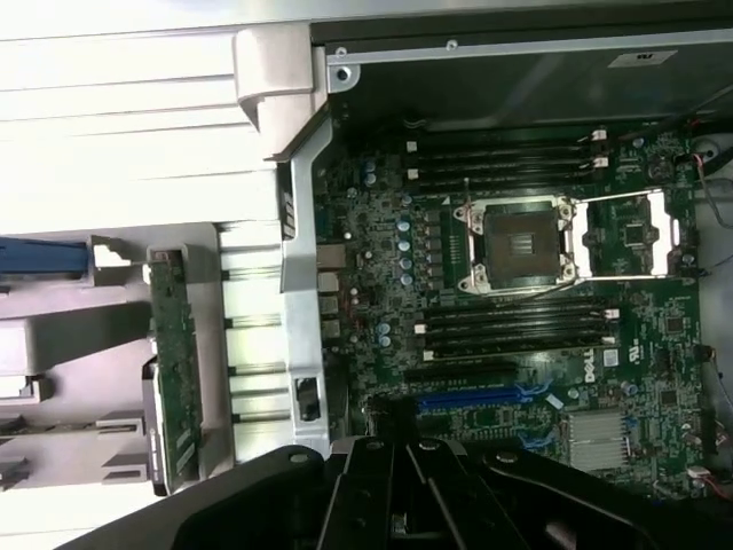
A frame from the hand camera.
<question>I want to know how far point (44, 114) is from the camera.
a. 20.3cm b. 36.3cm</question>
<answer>b</answer>
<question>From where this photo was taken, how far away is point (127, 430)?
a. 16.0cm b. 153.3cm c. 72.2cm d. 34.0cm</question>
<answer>d</answer>
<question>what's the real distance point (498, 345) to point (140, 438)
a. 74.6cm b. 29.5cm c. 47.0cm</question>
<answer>b</answer>
